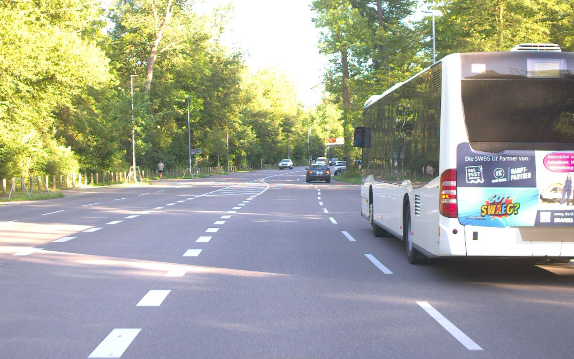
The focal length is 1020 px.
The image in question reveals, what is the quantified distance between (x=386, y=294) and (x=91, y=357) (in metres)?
4.84

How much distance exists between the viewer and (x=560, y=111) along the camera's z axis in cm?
1152

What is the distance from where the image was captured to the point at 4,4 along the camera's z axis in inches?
1926

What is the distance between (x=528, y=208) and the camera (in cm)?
1156

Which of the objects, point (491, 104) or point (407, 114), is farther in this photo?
point (407, 114)

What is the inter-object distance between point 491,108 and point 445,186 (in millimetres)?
1339

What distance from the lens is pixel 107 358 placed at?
801 cm

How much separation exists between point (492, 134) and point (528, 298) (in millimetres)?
1896

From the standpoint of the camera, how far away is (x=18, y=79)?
4828 centimetres

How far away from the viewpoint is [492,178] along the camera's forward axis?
37.9 ft

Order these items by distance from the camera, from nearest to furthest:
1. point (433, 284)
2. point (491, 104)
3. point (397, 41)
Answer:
point (491, 104) → point (433, 284) → point (397, 41)

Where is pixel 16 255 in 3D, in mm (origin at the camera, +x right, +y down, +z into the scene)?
(-4416, 1292, 16833)

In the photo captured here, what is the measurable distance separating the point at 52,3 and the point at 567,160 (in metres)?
42.1

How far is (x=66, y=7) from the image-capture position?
167 feet

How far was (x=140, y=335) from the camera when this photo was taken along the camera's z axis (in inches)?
356

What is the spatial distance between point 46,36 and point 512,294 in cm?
4029

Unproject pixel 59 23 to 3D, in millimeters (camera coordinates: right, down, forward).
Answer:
(-11114, -7460, 50571)

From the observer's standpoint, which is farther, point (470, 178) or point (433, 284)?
point (433, 284)

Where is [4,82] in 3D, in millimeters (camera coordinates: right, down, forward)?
(-13146, -4347, 47948)

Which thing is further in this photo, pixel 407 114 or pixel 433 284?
pixel 407 114

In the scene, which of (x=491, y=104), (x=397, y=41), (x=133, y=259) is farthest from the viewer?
(x=397, y=41)

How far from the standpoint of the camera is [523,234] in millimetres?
11577

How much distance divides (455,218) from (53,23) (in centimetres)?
4260
